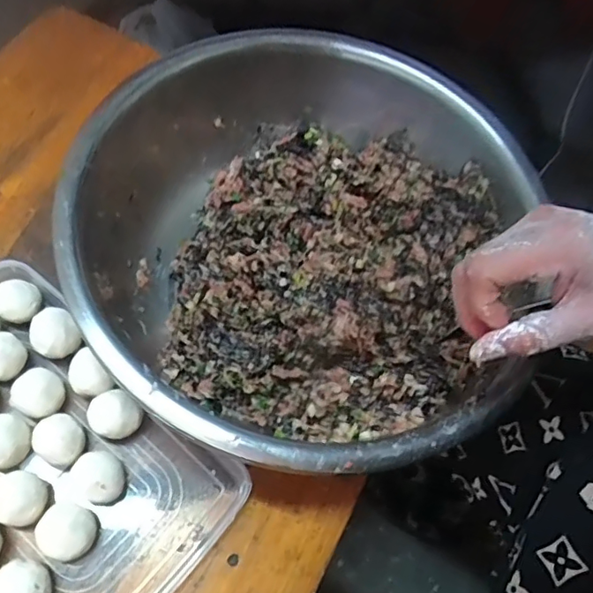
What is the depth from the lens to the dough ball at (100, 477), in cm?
45.3
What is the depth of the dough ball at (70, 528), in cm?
43.6
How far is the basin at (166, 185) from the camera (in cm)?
47.2
